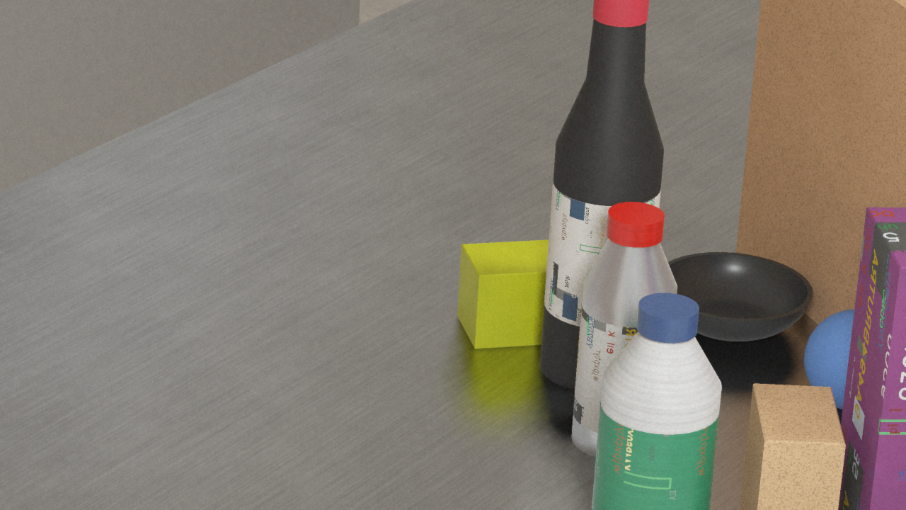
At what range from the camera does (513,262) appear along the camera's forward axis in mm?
1775

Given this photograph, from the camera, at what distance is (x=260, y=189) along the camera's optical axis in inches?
77.45

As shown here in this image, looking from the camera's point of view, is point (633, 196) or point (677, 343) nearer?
point (677, 343)

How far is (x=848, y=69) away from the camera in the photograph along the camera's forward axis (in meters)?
1.760

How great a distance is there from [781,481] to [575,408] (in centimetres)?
16.9

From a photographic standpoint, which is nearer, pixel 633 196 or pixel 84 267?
pixel 633 196

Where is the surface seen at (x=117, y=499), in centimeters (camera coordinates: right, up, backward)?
(-17.4, -12.7, -159.9)

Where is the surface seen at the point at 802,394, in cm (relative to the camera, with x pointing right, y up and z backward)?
(17.8, -7.1, -157.4)

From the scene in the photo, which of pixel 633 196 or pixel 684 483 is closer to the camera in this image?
pixel 684 483

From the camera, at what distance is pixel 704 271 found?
1850mm

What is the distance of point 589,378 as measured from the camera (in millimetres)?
1652

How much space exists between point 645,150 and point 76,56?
4.109 feet

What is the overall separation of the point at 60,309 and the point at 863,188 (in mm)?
470

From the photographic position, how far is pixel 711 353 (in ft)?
5.865

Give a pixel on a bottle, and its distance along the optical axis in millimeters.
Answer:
(597, 171), 1680 millimeters

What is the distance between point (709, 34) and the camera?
2.263 m

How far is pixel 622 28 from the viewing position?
5.447 feet

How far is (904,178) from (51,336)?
49.2 centimetres
